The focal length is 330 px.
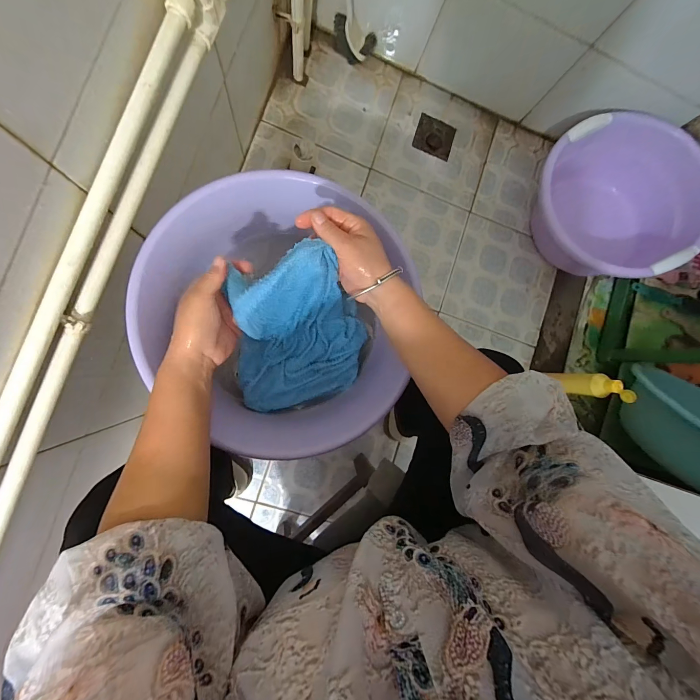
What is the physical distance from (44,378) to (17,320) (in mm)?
74

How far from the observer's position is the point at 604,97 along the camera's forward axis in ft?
2.697

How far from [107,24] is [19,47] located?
10.8cm

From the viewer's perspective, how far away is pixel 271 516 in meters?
0.787

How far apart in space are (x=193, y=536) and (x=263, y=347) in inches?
10.88

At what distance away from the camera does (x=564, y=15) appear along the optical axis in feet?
2.332

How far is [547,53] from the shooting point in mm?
779

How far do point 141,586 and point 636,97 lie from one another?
1.286 meters

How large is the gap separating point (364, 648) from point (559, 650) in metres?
0.117

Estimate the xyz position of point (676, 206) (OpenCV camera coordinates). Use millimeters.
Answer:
(808, -354, 814)

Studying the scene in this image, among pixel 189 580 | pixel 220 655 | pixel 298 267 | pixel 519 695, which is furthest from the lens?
pixel 298 267

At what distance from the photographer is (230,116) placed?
66.4 cm

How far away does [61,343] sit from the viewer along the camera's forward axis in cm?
38.6

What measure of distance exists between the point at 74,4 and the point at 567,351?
1.114 meters

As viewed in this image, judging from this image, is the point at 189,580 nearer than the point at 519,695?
No

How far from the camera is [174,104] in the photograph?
1.360 ft

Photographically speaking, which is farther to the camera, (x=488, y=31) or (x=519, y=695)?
(x=488, y=31)

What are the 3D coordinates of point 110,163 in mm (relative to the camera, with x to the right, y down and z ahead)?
(-269, -210, 370)

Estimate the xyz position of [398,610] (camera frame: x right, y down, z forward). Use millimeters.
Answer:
(37, 195, 246)

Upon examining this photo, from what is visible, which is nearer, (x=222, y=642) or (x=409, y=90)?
(x=222, y=642)

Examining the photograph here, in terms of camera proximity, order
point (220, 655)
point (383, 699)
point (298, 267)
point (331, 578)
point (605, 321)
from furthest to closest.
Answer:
point (605, 321) > point (298, 267) > point (331, 578) > point (220, 655) > point (383, 699)

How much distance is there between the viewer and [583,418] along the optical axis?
958mm

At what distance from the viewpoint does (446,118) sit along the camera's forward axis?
2.996 ft
